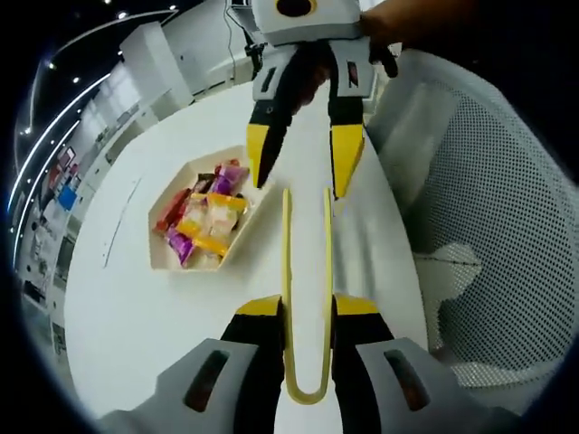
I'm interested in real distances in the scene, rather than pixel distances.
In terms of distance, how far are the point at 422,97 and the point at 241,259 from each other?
311 millimetres

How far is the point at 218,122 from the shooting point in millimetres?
426

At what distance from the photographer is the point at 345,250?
18.8cm

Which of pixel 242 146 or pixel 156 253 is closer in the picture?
pixel 156 253

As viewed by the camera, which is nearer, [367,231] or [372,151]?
[367,231]

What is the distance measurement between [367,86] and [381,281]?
6.43 inches

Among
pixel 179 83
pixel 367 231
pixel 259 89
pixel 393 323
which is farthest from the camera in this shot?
pixel 179 83

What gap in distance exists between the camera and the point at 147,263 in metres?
0.225

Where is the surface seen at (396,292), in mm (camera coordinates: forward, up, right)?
(153, -73, 87)

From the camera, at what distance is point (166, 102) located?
2742 mm

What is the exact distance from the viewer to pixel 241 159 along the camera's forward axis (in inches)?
11.10

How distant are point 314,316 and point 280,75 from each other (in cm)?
20.1

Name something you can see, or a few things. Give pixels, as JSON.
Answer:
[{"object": "white mesh chair", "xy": [488, 208]}]

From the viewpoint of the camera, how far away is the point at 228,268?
19.9 cm

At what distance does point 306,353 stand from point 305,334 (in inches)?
0.71

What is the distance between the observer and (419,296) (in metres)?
0.145

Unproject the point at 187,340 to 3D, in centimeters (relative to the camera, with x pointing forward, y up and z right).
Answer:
(15.5, -14.6, -13.4)

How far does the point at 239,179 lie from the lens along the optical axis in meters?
0.258
